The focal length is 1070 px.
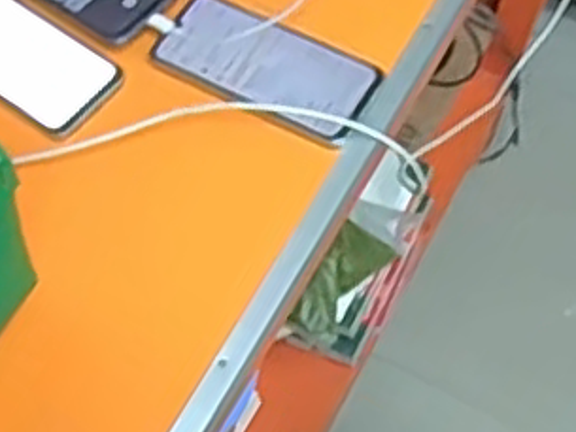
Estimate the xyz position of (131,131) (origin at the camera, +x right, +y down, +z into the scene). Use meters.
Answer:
(-0.115, -0.063, 0.783)

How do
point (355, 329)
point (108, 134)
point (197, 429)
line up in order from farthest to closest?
point (355, 329), point (108, 134), point (197, 429)

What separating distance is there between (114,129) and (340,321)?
1.854ft

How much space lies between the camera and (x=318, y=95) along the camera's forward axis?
802 millimetres

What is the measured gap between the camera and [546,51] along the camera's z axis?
192.5 centimetres

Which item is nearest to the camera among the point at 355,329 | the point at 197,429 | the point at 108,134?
the point at 197,429

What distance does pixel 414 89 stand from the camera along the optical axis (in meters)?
0.843

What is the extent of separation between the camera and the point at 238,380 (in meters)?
0.705

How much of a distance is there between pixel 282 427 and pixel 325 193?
2.047 feet

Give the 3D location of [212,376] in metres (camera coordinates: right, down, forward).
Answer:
(-0.049, 0.104, 0.698)

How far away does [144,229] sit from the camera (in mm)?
816

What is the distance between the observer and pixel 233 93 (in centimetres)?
81.0

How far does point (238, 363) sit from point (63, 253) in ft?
0.587

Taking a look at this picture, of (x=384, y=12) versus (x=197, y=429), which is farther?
(x=384, y=12)

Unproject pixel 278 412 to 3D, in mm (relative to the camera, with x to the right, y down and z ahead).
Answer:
(-12, 241, 1323)

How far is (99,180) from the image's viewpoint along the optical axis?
2.591ft

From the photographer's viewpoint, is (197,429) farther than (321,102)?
No

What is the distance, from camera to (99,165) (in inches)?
30.89

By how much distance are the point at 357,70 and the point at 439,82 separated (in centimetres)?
65.8

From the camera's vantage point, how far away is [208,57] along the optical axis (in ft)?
2.682

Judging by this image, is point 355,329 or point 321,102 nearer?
point 321,102

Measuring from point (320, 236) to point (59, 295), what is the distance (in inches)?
8.16

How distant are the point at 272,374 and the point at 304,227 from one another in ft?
1.983
